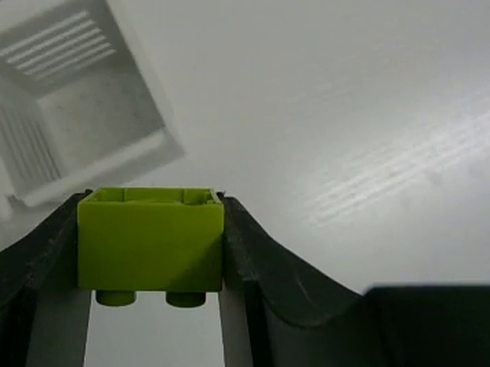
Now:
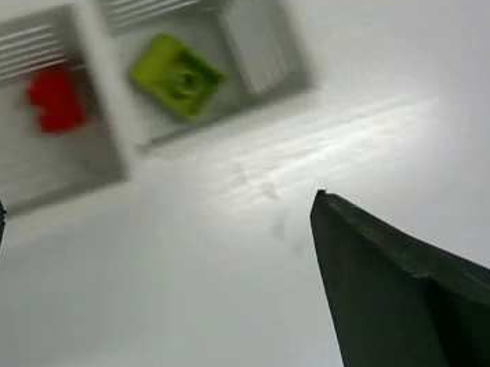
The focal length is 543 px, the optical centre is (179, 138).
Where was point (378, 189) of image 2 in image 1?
[317, 209]
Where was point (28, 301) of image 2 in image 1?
out of view
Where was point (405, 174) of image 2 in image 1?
[344, 191]
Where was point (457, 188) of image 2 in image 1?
[404, 200]
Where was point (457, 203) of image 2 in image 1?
[405, 216]
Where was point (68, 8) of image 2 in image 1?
out of view
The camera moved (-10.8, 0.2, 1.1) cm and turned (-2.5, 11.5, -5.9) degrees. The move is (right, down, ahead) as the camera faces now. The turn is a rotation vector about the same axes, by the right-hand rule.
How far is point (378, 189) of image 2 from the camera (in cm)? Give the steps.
In image 1: (317, 209)
Lens distortion: small
Without the rotation = (317, 209) rotated by (2.5, -11.5, 5.9) degrees = (198, 191)
Parallax in x = 198 - 378 = -180 px
Pixels from centre = 198 - 179 = 19 px
Depth = (focal length × move right - pixels from centre × move ahead) / parallax = (543 × (-10.8) - 19 × 1.1) / (-180) = (-5864.4 - 20.9) / (-180) = -5885.3 / (-180) = 32.7 cm
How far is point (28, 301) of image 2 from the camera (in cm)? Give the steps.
In image 1: out of view, so can't triangulate
Estimated depth ≈ 29.7 cm
